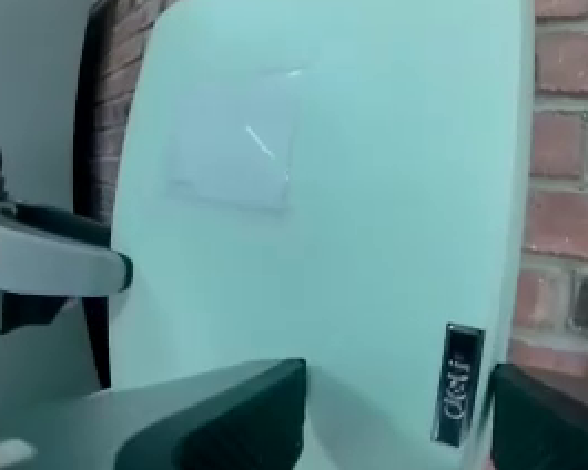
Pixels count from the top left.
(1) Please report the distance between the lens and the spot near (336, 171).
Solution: I'd say 10.1 centimetres.
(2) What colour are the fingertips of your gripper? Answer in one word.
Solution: Black
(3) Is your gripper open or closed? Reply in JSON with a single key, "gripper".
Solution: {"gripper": "open"}
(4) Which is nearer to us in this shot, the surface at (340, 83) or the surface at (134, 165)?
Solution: That's the surface at (340, 83).
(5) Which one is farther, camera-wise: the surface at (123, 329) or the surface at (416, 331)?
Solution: Looks like the surface at (123, 329).
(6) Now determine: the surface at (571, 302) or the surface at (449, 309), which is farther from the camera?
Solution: The surface at (571, 302), I'd say.
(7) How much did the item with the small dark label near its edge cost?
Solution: I can't tell its price from this photo.
